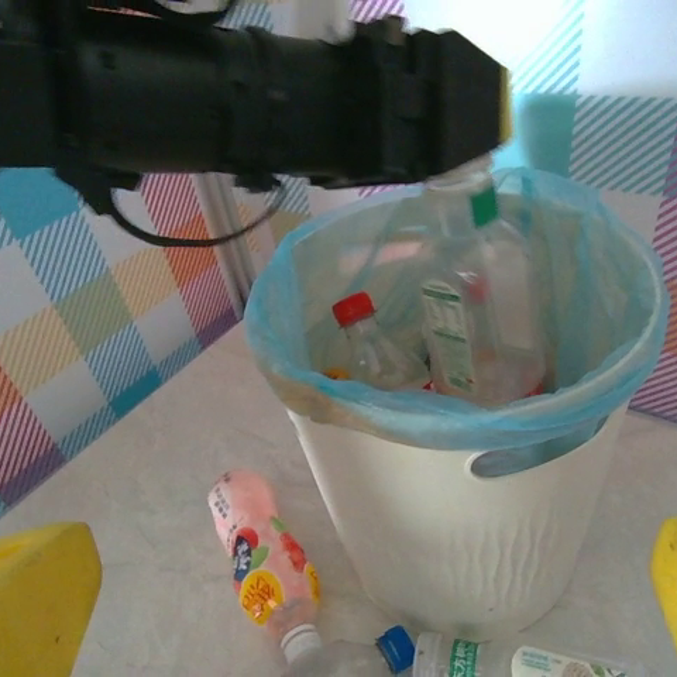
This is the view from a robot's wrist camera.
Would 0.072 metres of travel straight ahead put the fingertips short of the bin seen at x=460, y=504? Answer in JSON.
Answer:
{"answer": true}
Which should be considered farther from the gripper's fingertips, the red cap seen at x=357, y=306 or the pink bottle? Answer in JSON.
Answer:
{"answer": "pink bottle"}
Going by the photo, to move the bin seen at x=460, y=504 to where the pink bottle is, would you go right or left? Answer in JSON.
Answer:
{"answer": "left"}
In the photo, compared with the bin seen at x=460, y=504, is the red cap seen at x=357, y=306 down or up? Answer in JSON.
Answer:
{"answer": "up"}
